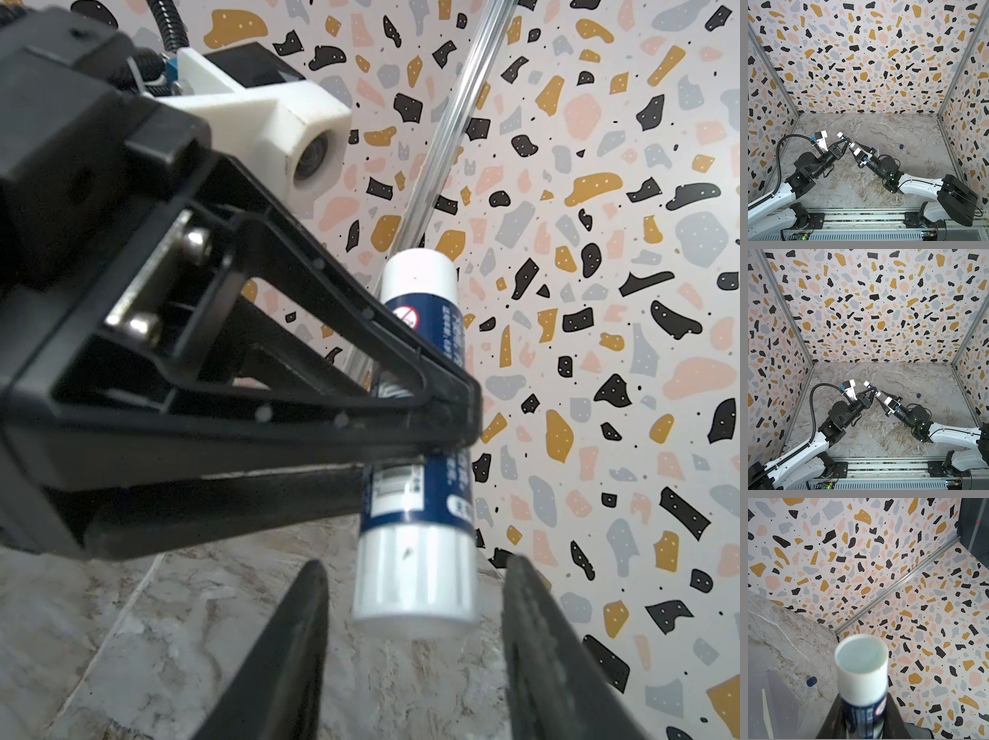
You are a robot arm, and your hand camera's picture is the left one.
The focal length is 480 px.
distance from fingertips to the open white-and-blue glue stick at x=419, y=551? 0.7 cm
